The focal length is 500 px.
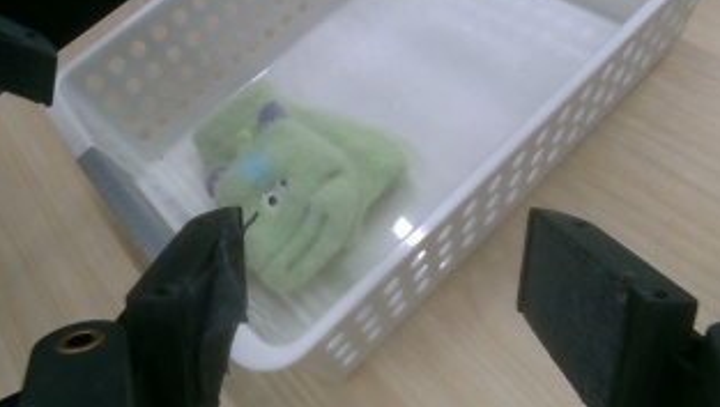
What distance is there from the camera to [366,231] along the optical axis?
0.266 metres

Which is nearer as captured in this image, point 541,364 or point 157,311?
point 157,311

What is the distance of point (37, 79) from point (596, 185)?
24.7cm

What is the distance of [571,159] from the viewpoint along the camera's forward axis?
0.863ft

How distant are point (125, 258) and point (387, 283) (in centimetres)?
18.1

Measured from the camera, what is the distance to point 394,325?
0.228 m

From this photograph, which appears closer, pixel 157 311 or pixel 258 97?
pixel 157 311

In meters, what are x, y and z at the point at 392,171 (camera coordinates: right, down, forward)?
(0.016, -0.016, 0.253)

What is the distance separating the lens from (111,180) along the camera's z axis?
21.0 cm

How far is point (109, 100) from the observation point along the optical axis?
0.278 meters

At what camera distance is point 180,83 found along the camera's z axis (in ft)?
0.998

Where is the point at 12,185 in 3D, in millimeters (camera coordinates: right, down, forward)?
(-245, -13, 339)

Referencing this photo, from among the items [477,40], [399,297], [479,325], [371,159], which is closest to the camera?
[399,297]

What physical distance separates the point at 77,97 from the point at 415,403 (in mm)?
233

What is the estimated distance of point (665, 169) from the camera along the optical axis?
0.251m

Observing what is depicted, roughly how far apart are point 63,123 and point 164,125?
0.254 feet

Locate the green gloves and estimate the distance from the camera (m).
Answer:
(304,192), 0.224 m

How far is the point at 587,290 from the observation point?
80 mm
